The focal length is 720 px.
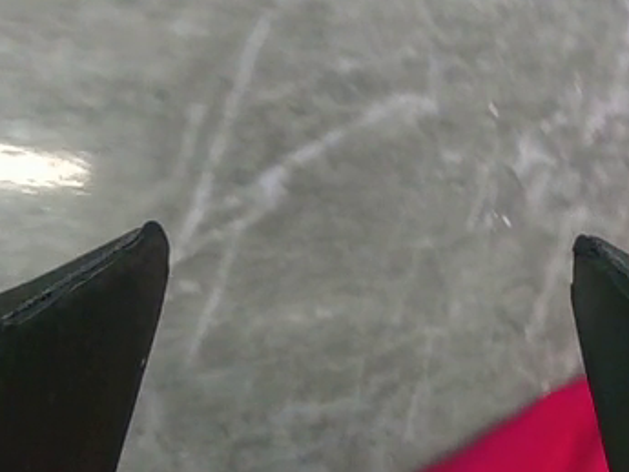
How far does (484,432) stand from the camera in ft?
1.125

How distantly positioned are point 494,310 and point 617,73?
0.505 feet

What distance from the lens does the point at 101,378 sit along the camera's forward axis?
0.125 m

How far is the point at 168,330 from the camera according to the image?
0.993 feet

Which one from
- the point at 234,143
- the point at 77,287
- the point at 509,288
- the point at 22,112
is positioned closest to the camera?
the point at 77,287

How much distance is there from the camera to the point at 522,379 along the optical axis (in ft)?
1.151

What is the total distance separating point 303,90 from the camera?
1.062 ft

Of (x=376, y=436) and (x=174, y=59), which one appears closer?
(x=174, y=59)

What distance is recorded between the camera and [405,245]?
33.6cm

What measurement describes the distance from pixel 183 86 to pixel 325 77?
6.5cm

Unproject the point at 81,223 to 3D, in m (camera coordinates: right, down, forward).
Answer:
(-0.091, -0.006, 0.295)

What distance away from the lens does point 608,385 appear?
122 mm

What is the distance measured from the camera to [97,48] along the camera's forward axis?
0.298 metres

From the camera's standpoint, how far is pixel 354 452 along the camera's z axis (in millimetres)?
324

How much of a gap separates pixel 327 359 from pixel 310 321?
0.061ft

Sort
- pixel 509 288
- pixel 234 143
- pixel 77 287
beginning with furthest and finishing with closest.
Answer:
1. pixel 509 288
2. pixel 234 143
3. pixel 77 287

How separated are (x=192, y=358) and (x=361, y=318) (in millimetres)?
75

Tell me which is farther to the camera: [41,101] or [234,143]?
[234,143]

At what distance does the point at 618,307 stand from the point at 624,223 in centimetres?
28.6

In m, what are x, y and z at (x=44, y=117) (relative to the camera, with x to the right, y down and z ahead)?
(-0.106, -0.047, 0.292)

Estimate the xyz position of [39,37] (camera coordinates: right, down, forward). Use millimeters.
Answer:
(-110, -80, 292)

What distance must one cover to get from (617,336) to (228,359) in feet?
0.700
